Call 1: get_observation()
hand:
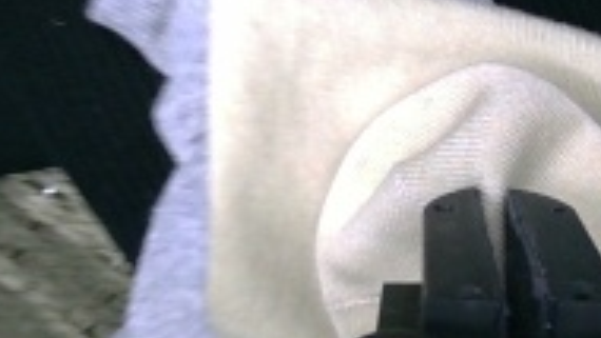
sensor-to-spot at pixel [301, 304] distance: 0.112m
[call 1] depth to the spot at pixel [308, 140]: 0.110m
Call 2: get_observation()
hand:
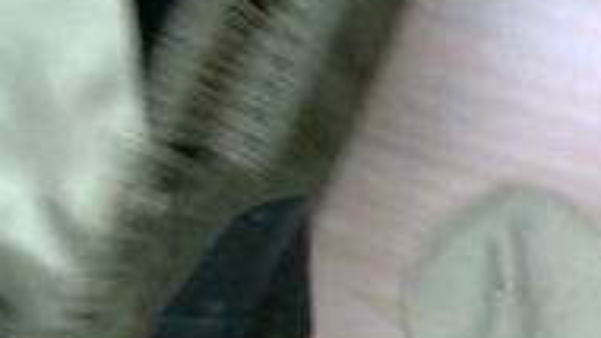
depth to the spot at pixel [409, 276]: 0.227m
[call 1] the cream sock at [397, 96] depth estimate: 0.111m
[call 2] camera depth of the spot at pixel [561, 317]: 0.211m
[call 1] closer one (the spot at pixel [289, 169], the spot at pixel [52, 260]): the spot at pixel [289, 169]
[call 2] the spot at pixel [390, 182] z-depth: 0.234m
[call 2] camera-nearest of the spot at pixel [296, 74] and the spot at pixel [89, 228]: the spot at pixel [296, 74]
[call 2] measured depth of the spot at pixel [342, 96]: 0.211m
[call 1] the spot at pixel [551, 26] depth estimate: 0.108m
